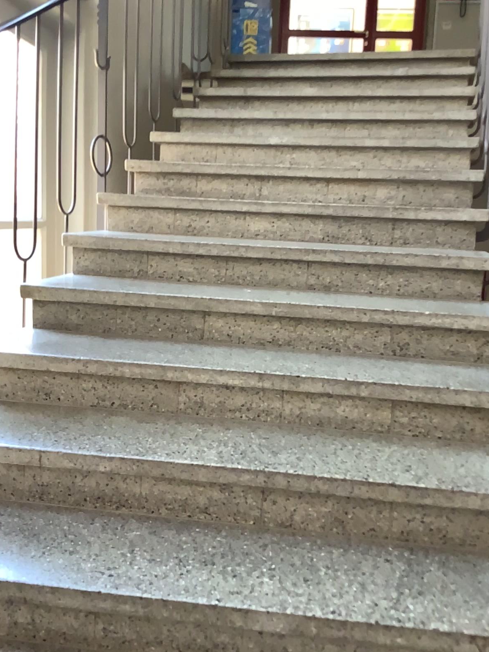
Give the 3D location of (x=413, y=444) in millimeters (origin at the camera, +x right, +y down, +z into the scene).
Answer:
(459, 321, 1794)

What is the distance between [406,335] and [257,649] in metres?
1.07

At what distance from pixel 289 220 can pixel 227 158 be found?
2.28ft

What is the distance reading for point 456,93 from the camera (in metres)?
3.46

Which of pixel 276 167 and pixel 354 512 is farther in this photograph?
pixel 276 167

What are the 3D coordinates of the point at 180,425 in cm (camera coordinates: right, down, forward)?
(-18, 28, 185)

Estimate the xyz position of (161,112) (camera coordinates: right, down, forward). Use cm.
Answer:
(-48, -125, 381)

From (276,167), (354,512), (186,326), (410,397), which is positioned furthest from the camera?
(276,167)

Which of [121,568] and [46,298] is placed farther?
[46,298]

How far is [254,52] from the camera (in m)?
4.59

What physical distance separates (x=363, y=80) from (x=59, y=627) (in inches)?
132

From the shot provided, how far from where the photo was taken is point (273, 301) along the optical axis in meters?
2.20

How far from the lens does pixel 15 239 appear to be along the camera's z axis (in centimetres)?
288

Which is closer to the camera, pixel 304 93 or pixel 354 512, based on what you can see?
pixel 354 512

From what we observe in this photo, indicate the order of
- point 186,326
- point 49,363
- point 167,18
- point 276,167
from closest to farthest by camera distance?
point 49,363 < point 186,326 < point 276,167 < point 167,18

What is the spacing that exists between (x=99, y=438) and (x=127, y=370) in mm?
254

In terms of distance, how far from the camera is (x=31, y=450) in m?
1.69

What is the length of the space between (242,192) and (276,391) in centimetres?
129

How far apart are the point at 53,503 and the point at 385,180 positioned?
6.29 feet

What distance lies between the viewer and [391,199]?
271cm

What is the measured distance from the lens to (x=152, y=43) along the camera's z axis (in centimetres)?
343

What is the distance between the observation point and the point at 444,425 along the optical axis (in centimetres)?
181

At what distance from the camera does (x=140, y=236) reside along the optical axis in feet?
8.25
